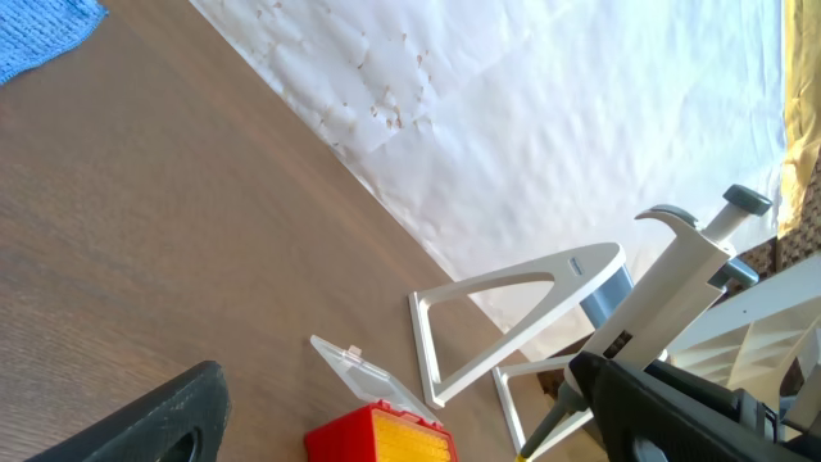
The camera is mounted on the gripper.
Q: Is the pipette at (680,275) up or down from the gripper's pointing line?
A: down
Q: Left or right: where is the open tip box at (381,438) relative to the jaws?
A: left
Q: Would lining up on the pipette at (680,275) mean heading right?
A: yes
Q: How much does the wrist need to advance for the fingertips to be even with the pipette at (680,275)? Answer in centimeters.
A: 13.6 cm
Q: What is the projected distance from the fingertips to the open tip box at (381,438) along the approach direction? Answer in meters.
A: 0.112 m
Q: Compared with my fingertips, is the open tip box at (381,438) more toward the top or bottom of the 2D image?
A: bottom
